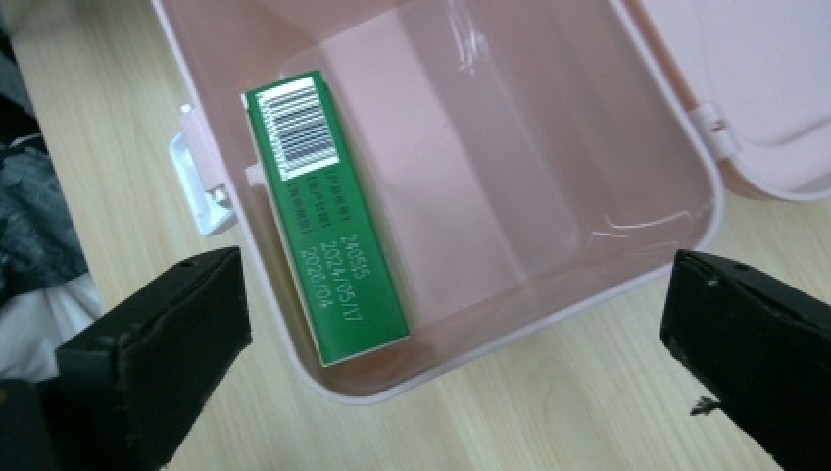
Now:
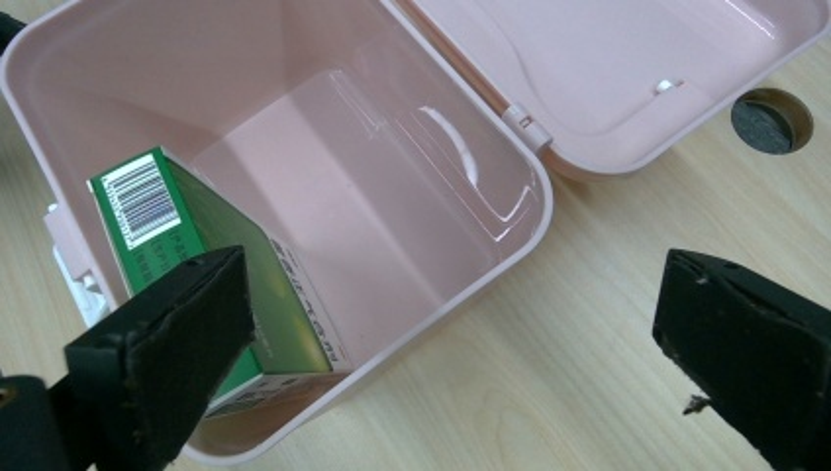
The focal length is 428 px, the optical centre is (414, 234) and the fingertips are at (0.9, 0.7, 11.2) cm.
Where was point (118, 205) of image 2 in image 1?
[273, 128]
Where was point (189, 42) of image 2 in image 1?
out of view
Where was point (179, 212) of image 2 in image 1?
[337, 151]
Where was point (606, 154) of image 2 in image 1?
[774, 171]
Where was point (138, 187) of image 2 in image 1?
[296, 112]
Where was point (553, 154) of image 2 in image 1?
[729, 164]
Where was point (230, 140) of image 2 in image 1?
[326, 48]
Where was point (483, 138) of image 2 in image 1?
[650, 125]
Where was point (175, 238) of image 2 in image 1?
[331, 178]
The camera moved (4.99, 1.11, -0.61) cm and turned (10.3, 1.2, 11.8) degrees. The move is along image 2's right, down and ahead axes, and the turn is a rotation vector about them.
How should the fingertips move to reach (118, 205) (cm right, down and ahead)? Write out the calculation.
Same point in image 1: (273, 128)
Lens distortion: small
With the camera's turn undone = (273, 128) rotated by (-10.3, -1.2, -11.8) degrees = (256, 237)
Shift in x = 256 - 118 = 138 px
Pixels from centre = 256 - 414 = -158 px
Depth = (focal length · move right - pixels from centre · move ahead) / shift = (428 · 4.99 - (-158) · (-0.61)) / 138 = (2135.72 - 96.38) / 138 = 2039.34 / 138 = 14.8 cm
Right of the camera ≈ -10.4 cm
Down from the camera ≈ -1.0 cm
Offset = (right, down, depth) - fingertips = (-10.4, -1.0, 14.8) - (0.9, 0.7, 11.2) = (-11.3, -1.7, 3.6) cm
Would closing now pinch that exact spot? no
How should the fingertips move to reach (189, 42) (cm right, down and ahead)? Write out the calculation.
Same point in image 1: out of view, so can't triangulate
Estimated depth ≈ 23.9 cm
Right of the camera ≈ -12.8 cm
Down from the camera ≈ -10.9 cm
Offset = (right, down, depth) - fingertips = (-12.8, -10.9, 23.9) - (0.9, 0.7, 11.2) = (-13.7, -11.6, 12.7) cm
Would closing now pinch that exact spot? no
